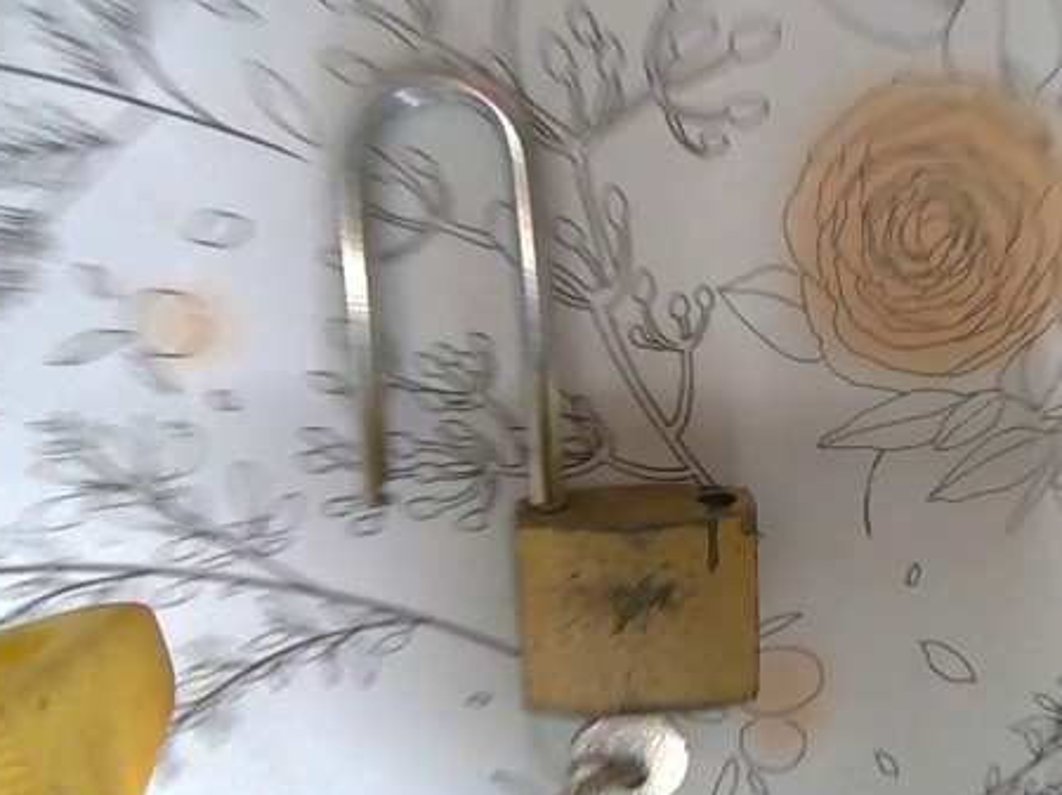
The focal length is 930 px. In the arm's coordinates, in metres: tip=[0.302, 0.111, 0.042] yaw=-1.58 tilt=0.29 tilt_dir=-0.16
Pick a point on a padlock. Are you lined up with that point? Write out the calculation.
Padlock: pixel (636, 598)
Spot straight below the gripper: (619, 573)
Offset right in the image ≈ 0.002 m
Offset up in the image ≈ -0.003 m
Image right, in the arm's axes = (cos(yaw), sin(yaw)) = (cos(-1.58), sin(-1.58)) = (-0.009, -1.000)
Image up, in the arm's axes = (-sin(yaw), cos(yaw)) = (1.000, -0.009)
Move = offset right × image right + offset up × image up = 0.002 × (-0.009, -1.000) + (-0.003) × (1.000, -0.009) = (-0.003, -0.002) m
Target = tip + move = (0.302, 0.111) + (-0.003, -0.002) = (0.299, 0.109) m
Length of the move = √((-0.003)² + (-0.002)²) = 0.004 m
Lined up (within 0.02 m)? 0.004 < 0.02, so yes
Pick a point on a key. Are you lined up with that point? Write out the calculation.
Key: pixel (614, 772)
Spot straight below the gripper: (619, 573)
Offset right in the image ≈ -0.001 m
Offset up in the image ≈ -0.031 m
Image right, in the arm's axes = (cos(yaw), sin(yaw)) = (cos(-1.58), sin(-1.58)) = (-0.009, -1.000)
Image up, in the arm's axes = (-sin(yaw), cos(yaw)) = (1.000, -0.009)
Move = offset right × image right + offset up × image up = -0.001 × (-0.009, -1.000) + (-0.031) × (1.000, -0.009) = (-0.031, 0.001) m
Target = tip + move = (0.302, 0.111) + (-0.031, 0.001) = (0.271, 0.112) m
Length of the move = √((-0.031)² + 0.001²) = 0.031 m
Lined up (within 0.02 m)? 0.031 ≥ 0.02, so no
